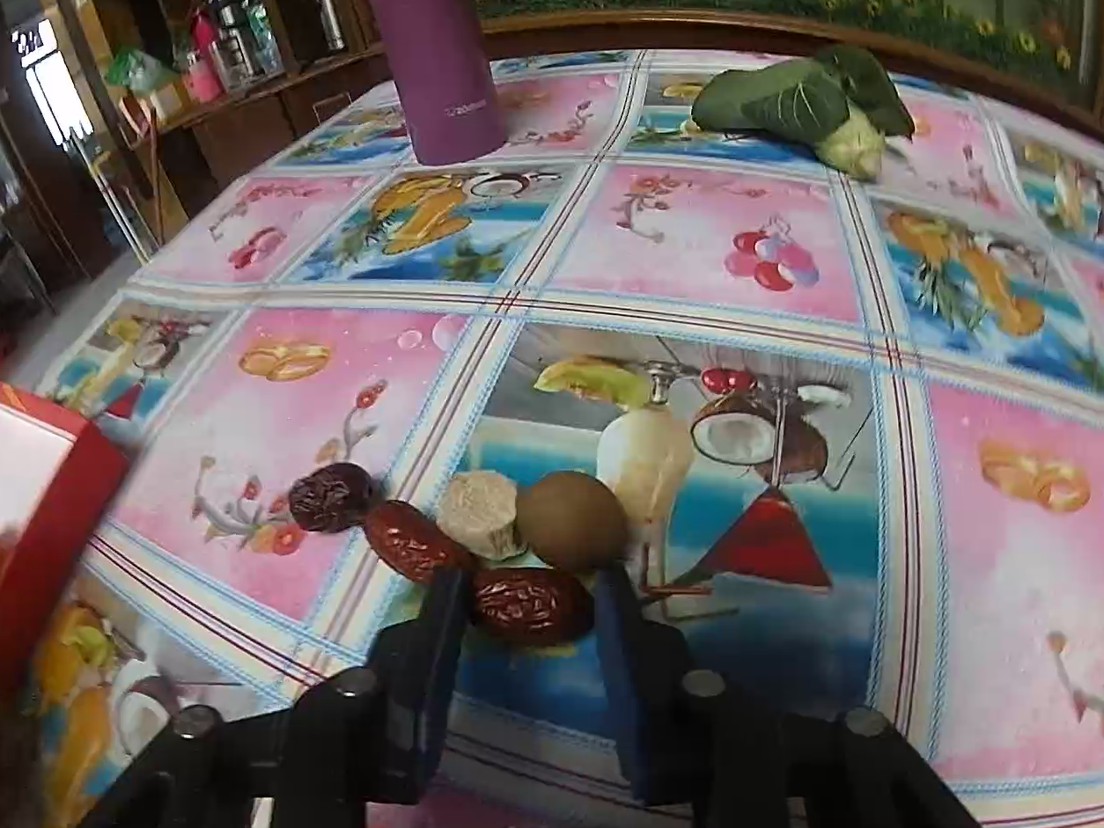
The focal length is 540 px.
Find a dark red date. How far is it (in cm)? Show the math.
Pixel: (524, 606)
Opposite edges: (533, 567), (533, 646)
Size in pixels = 646 - 567 = 79 px
Actual size ~ 1.8 cm
Distance from the camera = focal length * actual size / size in pixels = 540 * 1.8 / 79 = 12.3 cm
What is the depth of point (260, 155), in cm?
122.3
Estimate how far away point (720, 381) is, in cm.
16.2
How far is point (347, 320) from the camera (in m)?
0.218
